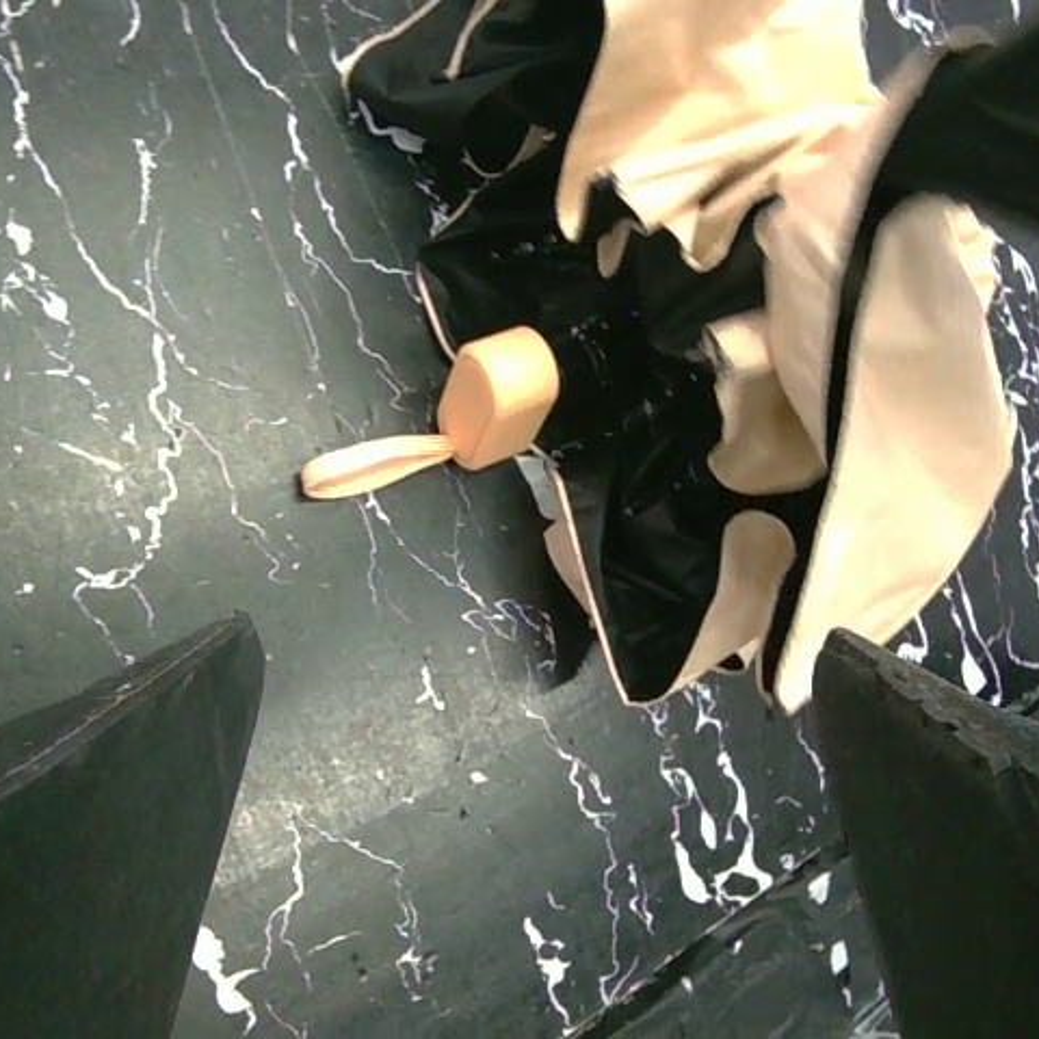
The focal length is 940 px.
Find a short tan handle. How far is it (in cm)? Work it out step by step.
Location: (353, 470)
Edges: (302, 483), (451, 446)
Size in the image = √((451 - 302)² + (483 - 446)²) = 154 px
Real size ≈ 5.0 cm
Distance from the camera = focal length · real size / size in the image = 940 · 5.0 / 154 = 30.5 cm
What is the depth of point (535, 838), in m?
0.326
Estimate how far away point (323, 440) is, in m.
0.306
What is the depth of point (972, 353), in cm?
26.1
